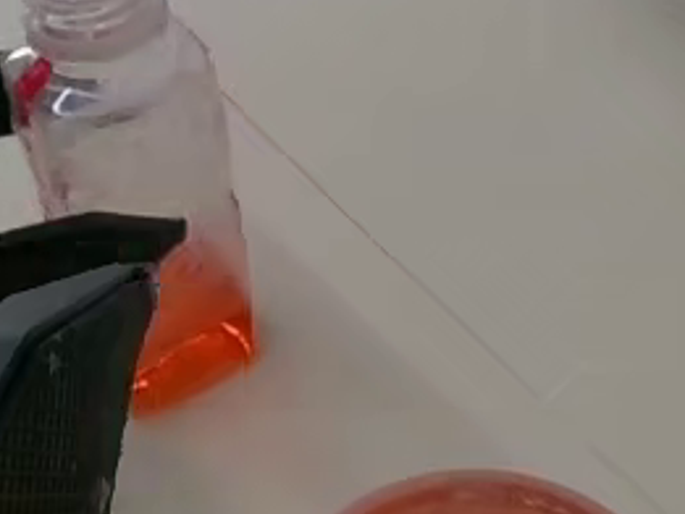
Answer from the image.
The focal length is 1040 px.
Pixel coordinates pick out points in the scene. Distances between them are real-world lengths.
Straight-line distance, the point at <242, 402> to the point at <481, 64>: 235 mm.
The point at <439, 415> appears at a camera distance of 362 mm.
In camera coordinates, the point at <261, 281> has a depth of 411 mm.
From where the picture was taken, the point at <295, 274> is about 414 mm away.
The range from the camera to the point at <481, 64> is 517 mm.
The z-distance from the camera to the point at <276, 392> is 372 mm.
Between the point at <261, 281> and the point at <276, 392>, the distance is 55 mm.
